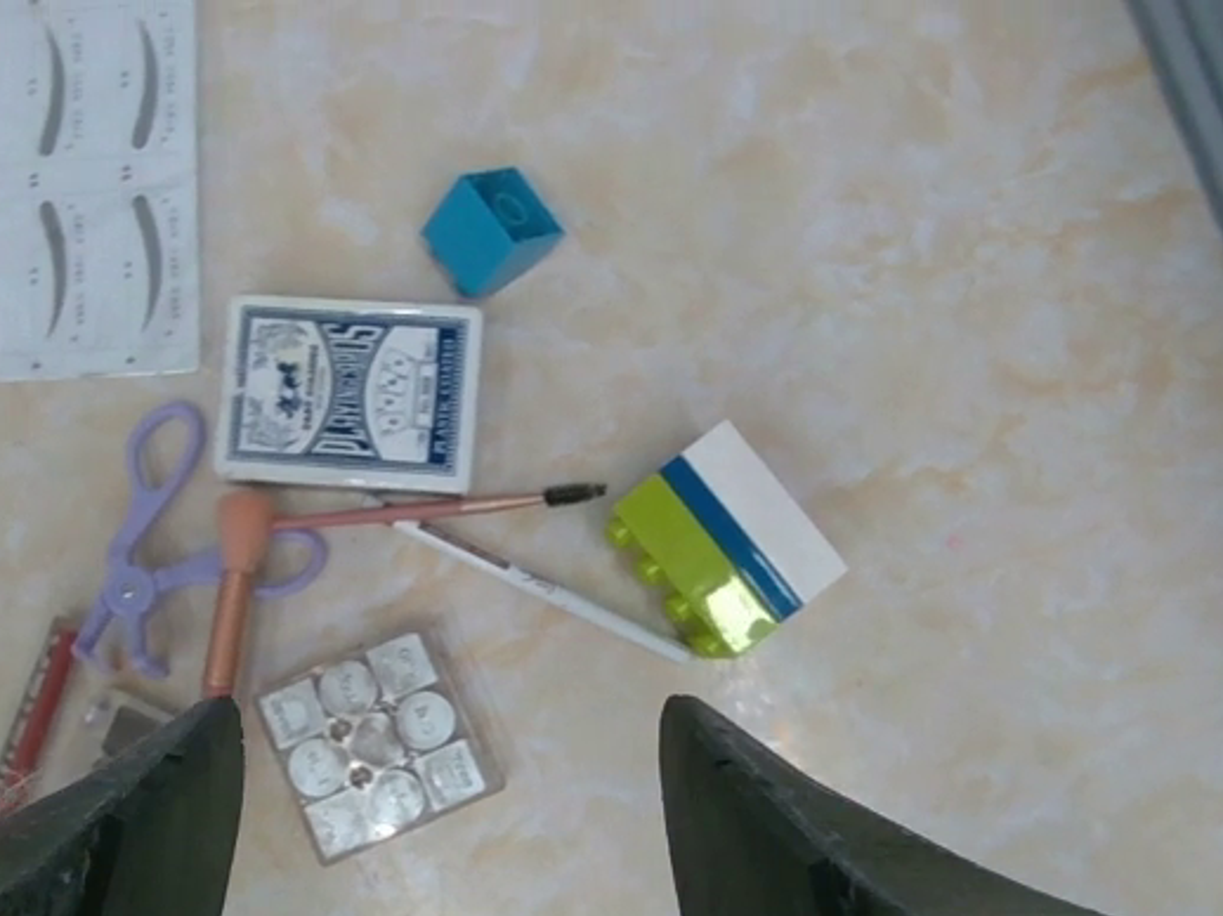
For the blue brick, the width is 4.1 centimeters.
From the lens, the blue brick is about 34.5 centimeters away.
